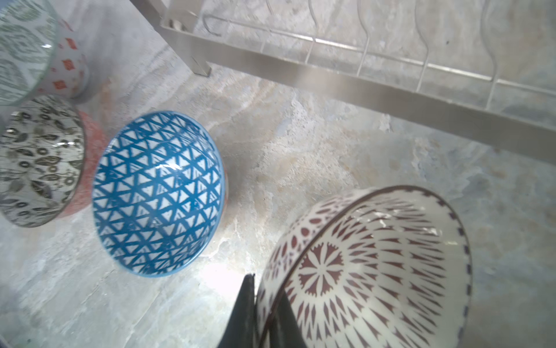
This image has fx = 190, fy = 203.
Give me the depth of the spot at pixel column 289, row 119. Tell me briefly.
It's roughly 18.9 centimetres from the lens.

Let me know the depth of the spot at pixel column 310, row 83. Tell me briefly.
Somewhere near 13.3 centimetres.

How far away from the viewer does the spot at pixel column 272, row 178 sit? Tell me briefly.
The depth is 18.6 centimetres.

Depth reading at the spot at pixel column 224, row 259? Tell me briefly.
Approximately 18.9 centimetres.

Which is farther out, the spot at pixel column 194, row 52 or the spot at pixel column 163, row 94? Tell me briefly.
The spot at pixel column 163, row 94 is further.

